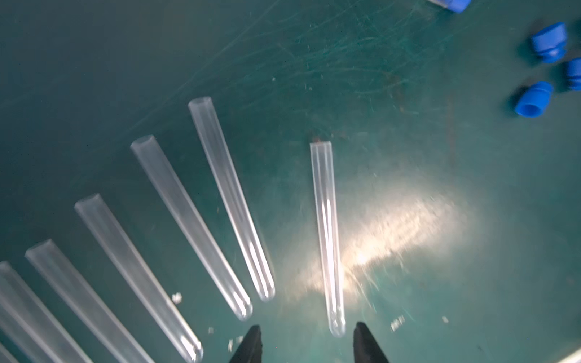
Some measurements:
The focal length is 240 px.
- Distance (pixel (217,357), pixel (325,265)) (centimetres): 12.5
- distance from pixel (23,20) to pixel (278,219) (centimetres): 21.4
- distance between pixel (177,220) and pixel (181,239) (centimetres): 1.6
